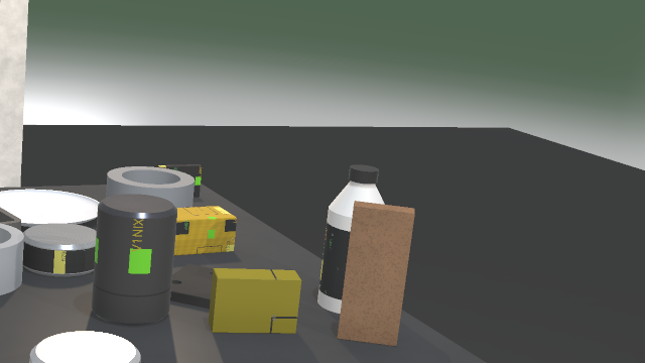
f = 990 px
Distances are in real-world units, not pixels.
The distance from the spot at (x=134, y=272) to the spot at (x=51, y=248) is 153 mm.
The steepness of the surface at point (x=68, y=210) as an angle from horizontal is 1°.
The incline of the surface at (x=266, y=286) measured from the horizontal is 90°.
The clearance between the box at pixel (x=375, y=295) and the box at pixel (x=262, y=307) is 40 mm.
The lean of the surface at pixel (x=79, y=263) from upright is 0°.
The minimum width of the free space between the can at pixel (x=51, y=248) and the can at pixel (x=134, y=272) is 71 mm.
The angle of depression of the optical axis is 13°.
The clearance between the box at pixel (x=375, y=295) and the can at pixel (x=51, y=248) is 276 mm.
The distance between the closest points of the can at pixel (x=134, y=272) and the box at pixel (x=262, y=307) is 39 mm.
